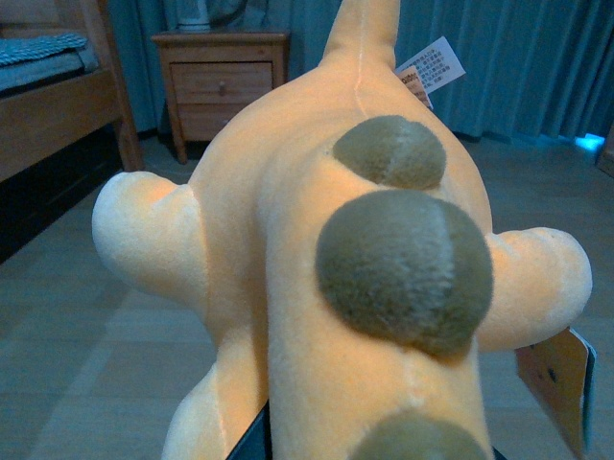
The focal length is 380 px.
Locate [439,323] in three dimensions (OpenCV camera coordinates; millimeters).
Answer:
(19, 13, 55)

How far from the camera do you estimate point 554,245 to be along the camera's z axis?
0.133 meters

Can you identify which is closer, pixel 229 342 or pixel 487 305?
pixel 487 305

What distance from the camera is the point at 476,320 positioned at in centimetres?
5.8

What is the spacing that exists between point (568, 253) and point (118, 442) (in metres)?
0.706

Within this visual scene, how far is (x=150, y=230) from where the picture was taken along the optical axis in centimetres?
12.7

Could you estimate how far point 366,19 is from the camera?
174mm

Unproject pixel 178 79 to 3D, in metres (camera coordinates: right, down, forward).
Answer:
(-0.485, -0.588, 1.438)

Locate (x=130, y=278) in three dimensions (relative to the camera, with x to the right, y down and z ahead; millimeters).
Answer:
(-62, 15, 133)

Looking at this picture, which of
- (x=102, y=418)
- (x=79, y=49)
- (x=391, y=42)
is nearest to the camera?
(x=391, y=42)

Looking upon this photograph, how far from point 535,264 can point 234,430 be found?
110mm

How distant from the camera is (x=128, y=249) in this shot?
127mm

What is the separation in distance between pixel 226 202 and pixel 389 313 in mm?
74

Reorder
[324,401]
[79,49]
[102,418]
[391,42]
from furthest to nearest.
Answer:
[79,49]
[102,418]
[391,42]
[324,401]

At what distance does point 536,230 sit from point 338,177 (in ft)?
0.353

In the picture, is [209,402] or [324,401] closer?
[324,401]

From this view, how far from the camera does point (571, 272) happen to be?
0.419 ft

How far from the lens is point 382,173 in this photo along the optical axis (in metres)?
0.067

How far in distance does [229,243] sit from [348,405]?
0.232 ft

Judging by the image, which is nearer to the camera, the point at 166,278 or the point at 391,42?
the point at 166,278

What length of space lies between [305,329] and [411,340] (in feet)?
0.055

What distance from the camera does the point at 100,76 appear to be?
1.358 meters

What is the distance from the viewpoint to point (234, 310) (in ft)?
0.406
